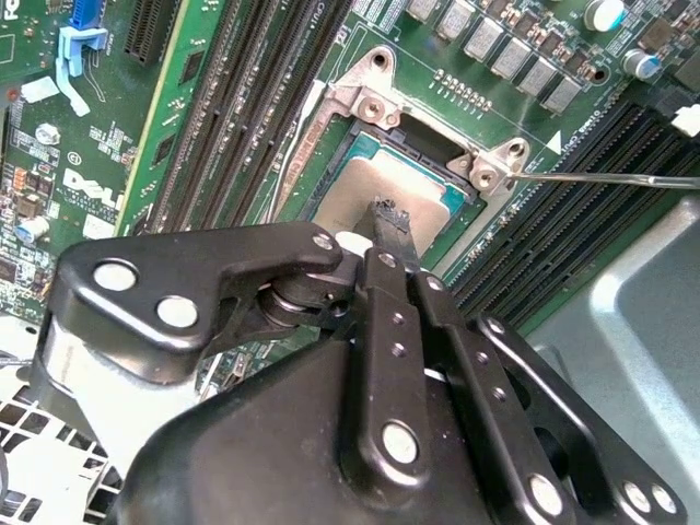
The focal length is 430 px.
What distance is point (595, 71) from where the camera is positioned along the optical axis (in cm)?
13.5

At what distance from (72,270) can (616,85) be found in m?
0.16

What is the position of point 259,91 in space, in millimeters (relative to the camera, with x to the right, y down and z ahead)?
(-30, -56, 143)

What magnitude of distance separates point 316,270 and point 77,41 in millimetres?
103

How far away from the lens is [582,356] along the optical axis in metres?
0.17

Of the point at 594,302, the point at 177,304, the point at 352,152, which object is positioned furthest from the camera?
the point at 594,302

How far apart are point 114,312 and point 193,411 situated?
0.02 m

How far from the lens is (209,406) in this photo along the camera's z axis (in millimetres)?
61

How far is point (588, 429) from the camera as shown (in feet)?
0.30

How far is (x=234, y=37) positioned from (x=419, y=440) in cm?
12.7

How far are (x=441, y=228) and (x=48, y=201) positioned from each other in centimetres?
15.8

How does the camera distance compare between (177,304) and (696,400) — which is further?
(696,400)

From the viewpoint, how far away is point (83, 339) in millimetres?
67

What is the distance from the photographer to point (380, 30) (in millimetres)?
133

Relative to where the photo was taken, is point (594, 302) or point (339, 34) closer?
point (339, 34)

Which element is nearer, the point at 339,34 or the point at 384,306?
the point at 384,306

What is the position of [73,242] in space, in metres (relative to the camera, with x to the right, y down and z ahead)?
(-0.119, -0.008, 0.185)

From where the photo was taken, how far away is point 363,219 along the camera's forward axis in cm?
15.6

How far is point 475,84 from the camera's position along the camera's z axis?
13.9 centimetres

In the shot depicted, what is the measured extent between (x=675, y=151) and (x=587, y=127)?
0.03 meters

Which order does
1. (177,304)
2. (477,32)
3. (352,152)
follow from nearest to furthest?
(177,304)
(477,32)
(352,152)

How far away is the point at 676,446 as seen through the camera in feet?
0.41

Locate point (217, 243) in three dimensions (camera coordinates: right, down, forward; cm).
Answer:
(-2.8, -0.3, 9.0)
